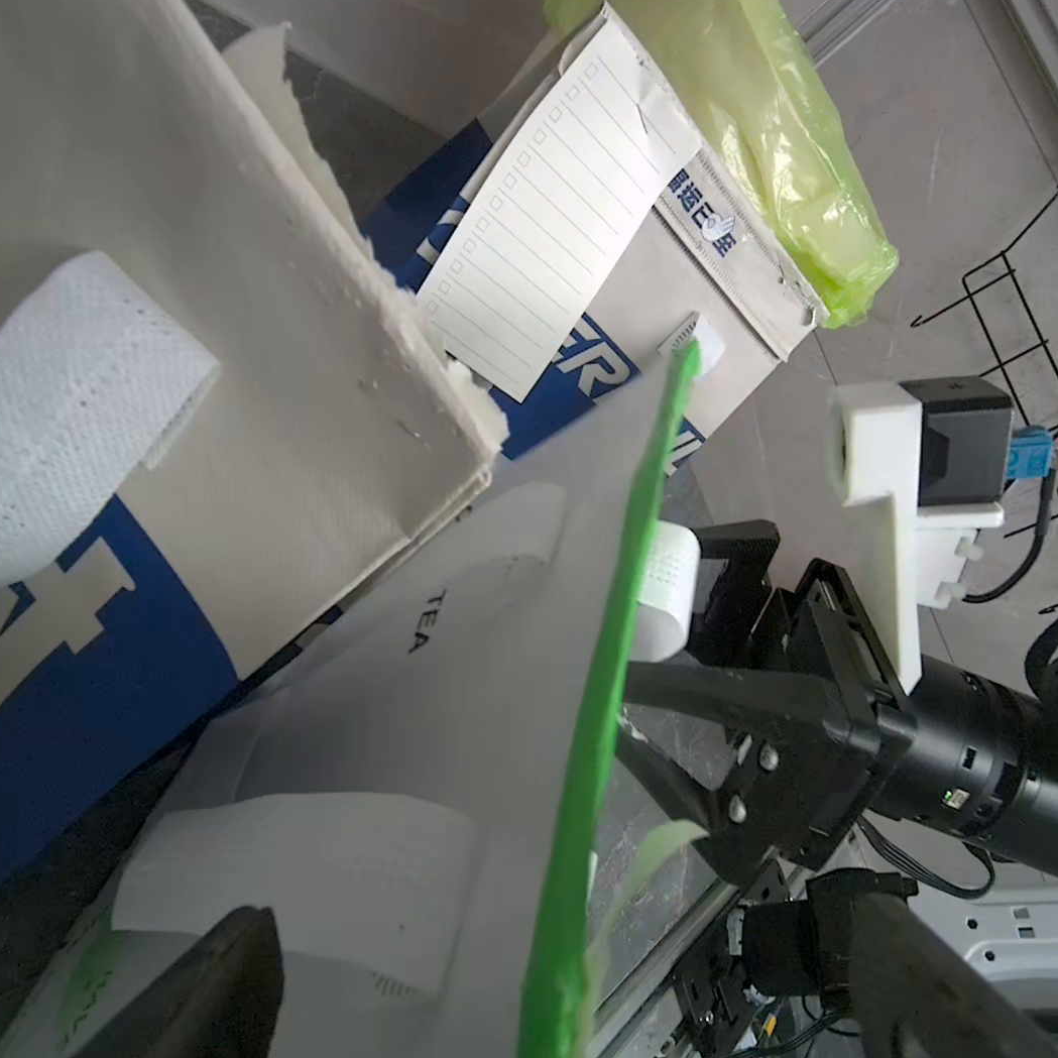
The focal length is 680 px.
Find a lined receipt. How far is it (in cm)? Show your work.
Pixel: (603, 143)
Edges: (497, 160), (624, 248)
Size in pixels = √((624 - 497)² + (248 - 160)²) = 155 px
Physical size ≈ 6.7 cm
Depth = focal length · physical size / size in pixels = 680 · 6.7 / 155 = 29.4 cm
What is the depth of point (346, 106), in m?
0.560
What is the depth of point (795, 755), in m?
0.194
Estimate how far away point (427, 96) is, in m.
0.644
